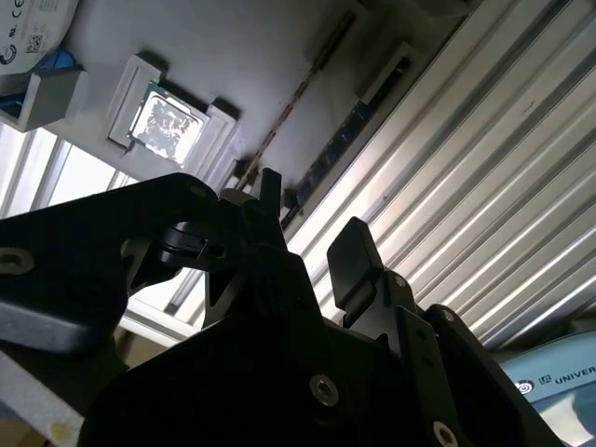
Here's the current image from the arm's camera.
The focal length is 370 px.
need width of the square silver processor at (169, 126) Maybe 0.035 m.
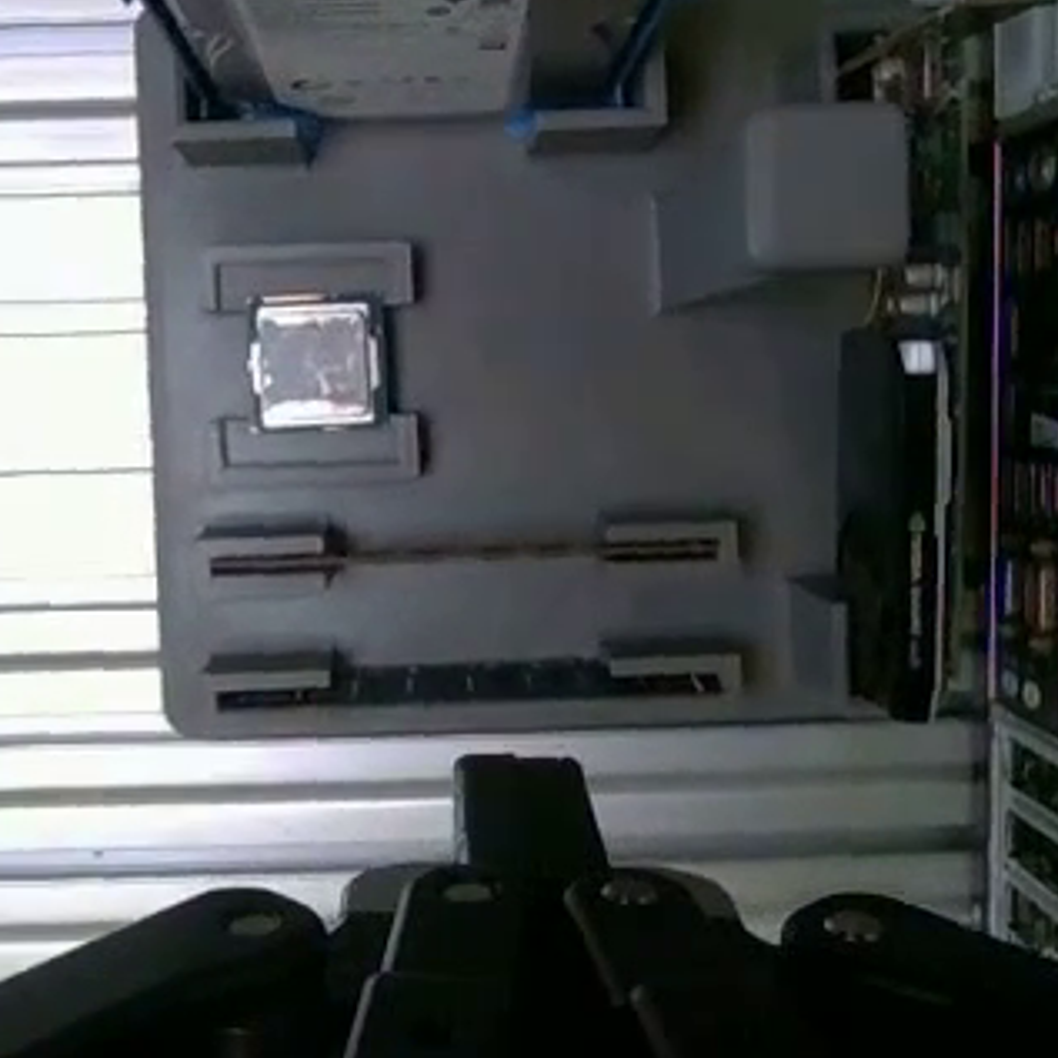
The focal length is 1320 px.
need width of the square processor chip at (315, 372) Maybe 0.034 m.
